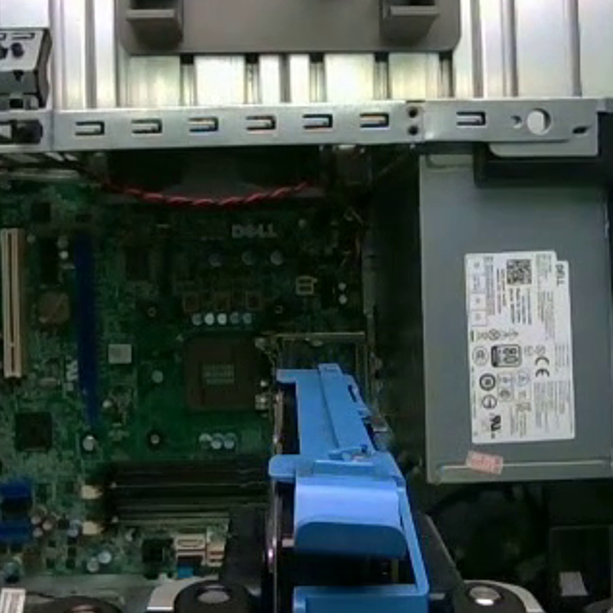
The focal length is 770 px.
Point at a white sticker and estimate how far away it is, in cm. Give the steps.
Pixel: (521, 352)
Endpoints: (516, 252), (523, 441)
Size in pixels = sqrt((523 - 516)^2 + (441 - 252)^2) = 189 px
Actual size: about 7.7 cm
Depth = focal length * actual size / size in pixels = 770 * 7.7 / 189 = 31.4 cm
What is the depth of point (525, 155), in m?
0.300
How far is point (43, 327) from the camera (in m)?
0.449
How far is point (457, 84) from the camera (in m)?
0.473
